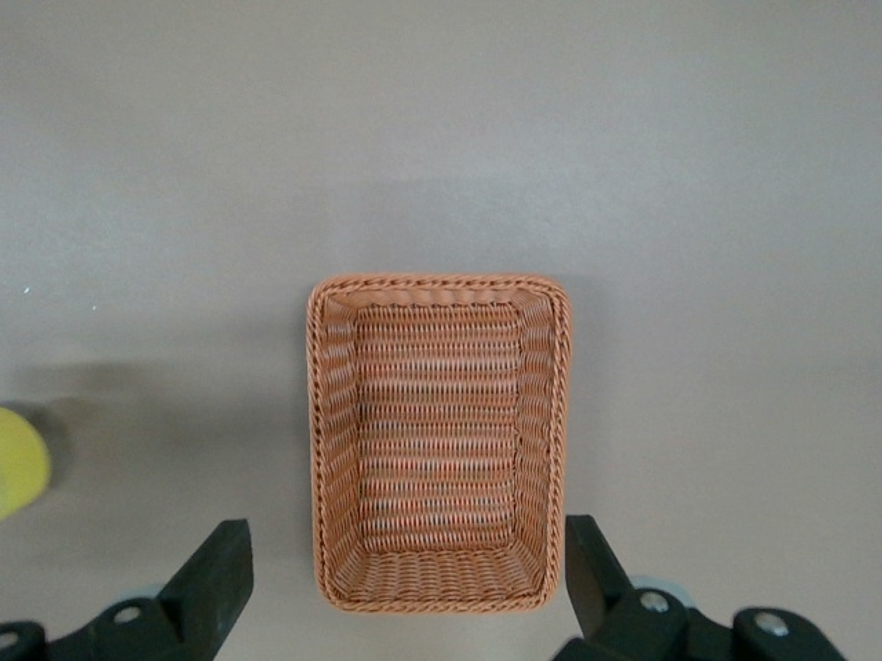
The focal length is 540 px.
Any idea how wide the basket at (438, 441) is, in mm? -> Somewhere near 245 millimetres.
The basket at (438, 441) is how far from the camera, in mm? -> The basket at (438, 441) sits about 569 millimetres away.
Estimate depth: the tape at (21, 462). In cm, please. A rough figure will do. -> It's roughly 52 centimetres from the lens.
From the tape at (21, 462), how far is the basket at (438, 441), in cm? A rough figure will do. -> approx 41 centimetres
